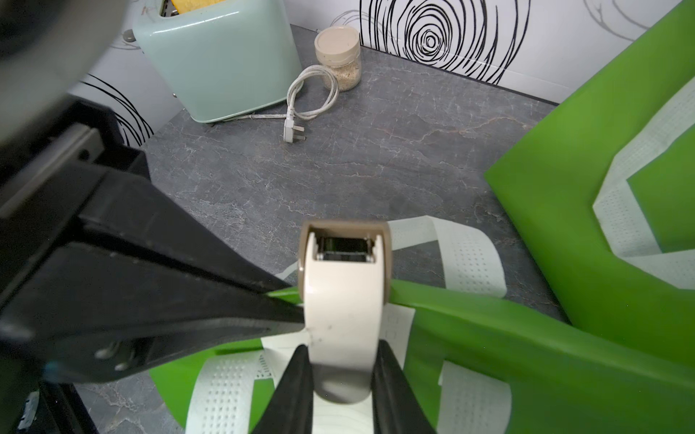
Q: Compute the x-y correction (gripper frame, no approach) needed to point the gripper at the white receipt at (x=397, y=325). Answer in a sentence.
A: Lining up the fingers on the white receipt at (x=397, y=325) means moving them 2.2 centimeters right and 0.8 centimeters up.
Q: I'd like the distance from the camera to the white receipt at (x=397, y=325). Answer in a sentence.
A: The distance between the lens and the white receipt at (x=397, y=325) is 9.7 centimeters.
